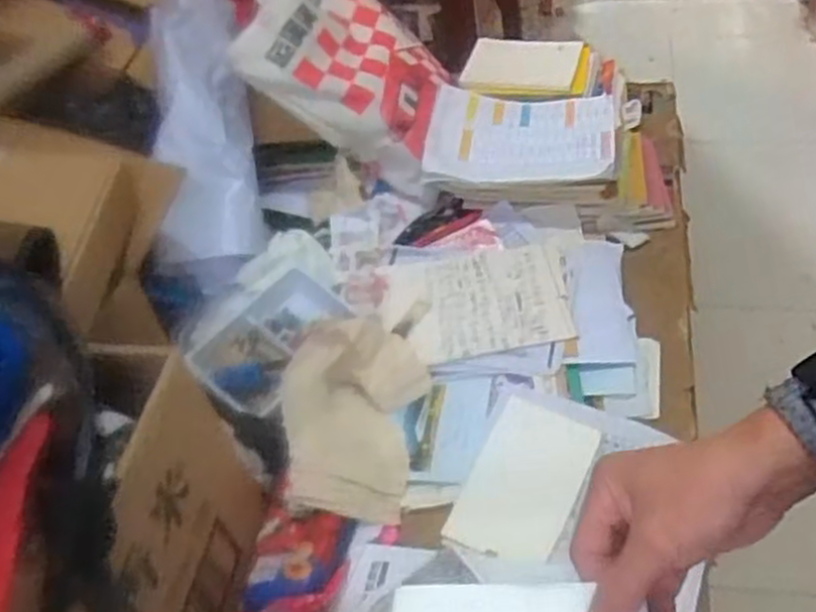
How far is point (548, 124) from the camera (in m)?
1.288
